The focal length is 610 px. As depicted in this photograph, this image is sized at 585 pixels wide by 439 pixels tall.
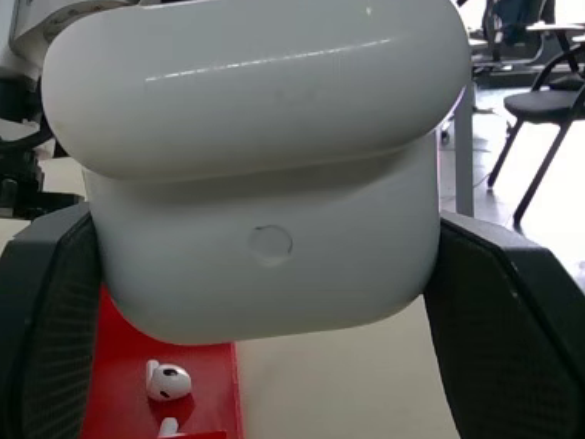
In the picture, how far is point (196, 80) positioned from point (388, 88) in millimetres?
23

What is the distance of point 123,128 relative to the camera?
71 mm

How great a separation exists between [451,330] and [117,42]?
2.39 inches

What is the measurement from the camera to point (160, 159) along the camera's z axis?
73mm

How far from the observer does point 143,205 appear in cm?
8.1

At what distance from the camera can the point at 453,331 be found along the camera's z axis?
8.9 centimetres

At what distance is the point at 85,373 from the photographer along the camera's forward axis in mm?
81

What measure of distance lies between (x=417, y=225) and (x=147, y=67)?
42 mm

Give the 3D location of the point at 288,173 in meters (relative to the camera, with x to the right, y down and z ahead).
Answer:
(-0.001, -0.006, 0.081)

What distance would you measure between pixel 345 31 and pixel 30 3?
0.263 meters

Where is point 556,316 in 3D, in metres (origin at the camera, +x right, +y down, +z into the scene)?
(0.028, 0.010, 0.068)

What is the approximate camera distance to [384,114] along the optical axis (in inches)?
2.89

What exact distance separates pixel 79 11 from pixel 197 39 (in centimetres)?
24.0

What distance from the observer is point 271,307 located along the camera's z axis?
87mm

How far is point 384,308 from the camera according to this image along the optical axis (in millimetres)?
90

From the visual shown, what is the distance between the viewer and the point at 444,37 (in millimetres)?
75

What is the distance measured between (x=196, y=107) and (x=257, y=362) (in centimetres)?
27.4

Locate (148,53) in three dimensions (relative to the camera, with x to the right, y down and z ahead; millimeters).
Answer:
(-18, -20, 72)
